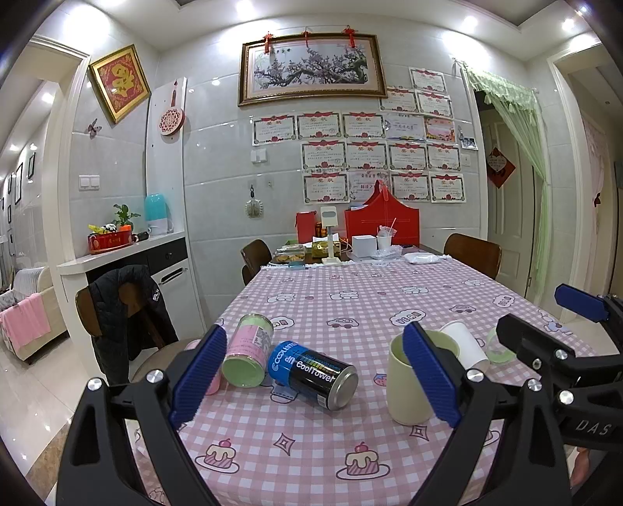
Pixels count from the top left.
How far is the white cup at (465, 344) from me, looking through this camera, in inches?
approx. 11.1 inches

Where in the image can you see a green cup?
(408, 383)

